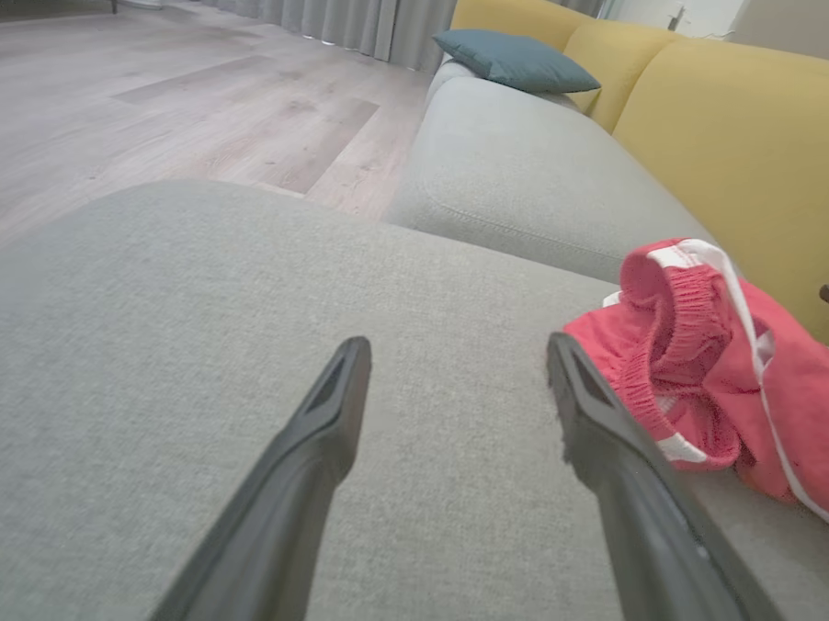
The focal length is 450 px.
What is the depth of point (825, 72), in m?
0.754
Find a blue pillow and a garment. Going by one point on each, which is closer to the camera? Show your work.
Blue pillow: pixel (516, 61), depth ≈ 151.1 cm
Garment: pixel (750, 400), depth ≈ 22.6 cm
Depths: 22.6 < 151.1
Closer to the camera: garment
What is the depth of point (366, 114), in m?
2.039
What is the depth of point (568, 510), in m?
0.211
